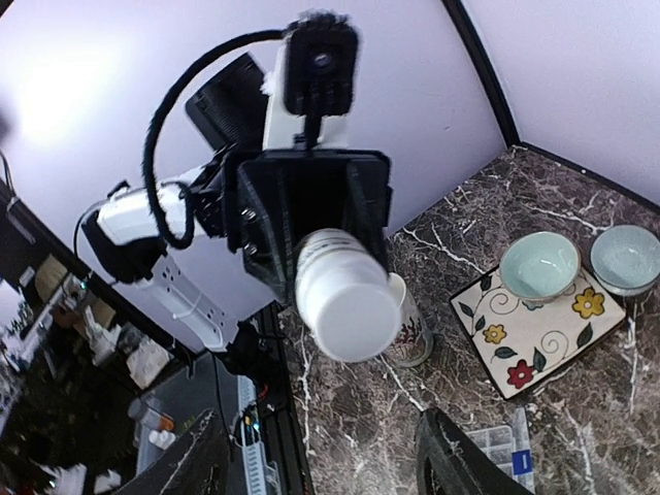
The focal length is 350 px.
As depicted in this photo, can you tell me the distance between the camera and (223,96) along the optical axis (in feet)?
0.766

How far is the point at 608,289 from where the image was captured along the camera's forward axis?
1.169 ft

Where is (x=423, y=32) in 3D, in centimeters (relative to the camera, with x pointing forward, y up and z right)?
(63.0, 45.5, 21.8)

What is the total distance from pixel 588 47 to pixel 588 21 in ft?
0.163

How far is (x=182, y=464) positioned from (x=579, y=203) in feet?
2.233

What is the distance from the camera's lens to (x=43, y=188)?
60.2cm

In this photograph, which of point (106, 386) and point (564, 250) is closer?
point (564, 250)

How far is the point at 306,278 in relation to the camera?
121 millimetres

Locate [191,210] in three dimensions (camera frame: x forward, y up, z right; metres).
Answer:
(0.322, 0.036, -0.123)

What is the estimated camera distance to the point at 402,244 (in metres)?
0.736

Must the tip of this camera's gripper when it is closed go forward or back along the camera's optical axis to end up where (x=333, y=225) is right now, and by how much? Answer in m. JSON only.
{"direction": "forward", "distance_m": 0.113}

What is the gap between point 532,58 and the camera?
51.9 centimetres

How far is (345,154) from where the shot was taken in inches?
8.18

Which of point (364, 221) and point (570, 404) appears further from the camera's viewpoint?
point (570, 404)

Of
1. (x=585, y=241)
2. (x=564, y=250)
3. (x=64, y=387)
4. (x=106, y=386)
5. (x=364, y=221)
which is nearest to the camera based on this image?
(x=364, y=221)

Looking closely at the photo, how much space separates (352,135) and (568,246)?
0.467 meters

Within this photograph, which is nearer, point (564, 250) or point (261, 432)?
point (564, 250)

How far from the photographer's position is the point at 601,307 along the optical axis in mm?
370

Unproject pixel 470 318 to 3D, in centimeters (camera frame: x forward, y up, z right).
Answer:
(50.0, -10.7, 23.0)

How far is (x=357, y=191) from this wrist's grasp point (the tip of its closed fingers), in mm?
115

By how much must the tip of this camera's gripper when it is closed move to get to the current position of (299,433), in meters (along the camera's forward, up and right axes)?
(0.450, -0.262, -0.035)

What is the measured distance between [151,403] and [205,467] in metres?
0.975

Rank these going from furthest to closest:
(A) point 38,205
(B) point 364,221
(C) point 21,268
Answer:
(C) point 21,268 → (A) point 38,205 → (B) point 364,221

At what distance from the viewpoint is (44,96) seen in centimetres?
51.7

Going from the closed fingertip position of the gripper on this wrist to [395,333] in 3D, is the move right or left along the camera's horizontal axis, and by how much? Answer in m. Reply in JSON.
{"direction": "right", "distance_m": 0.023}

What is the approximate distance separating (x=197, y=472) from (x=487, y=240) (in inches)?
24.89

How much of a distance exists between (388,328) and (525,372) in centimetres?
39.9
